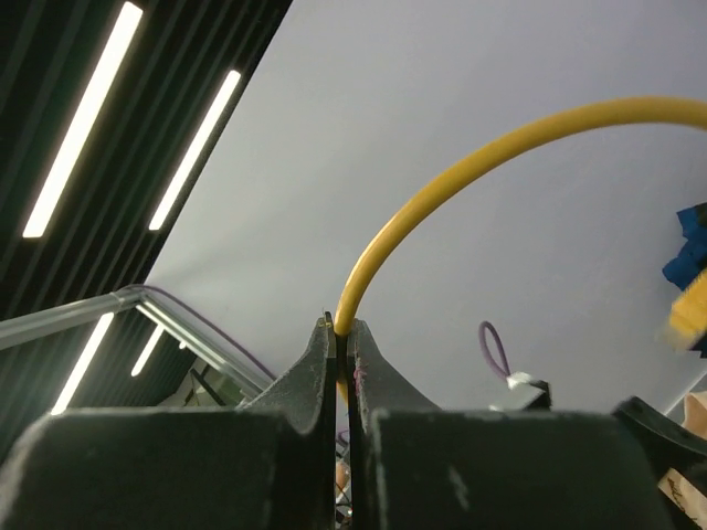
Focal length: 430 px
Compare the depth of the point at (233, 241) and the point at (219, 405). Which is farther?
the point at (233, 241)

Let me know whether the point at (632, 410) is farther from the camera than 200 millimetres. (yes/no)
yes

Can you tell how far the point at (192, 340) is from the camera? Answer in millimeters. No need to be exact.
919 millimetres

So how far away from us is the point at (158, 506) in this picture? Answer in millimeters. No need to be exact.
29 millimetres

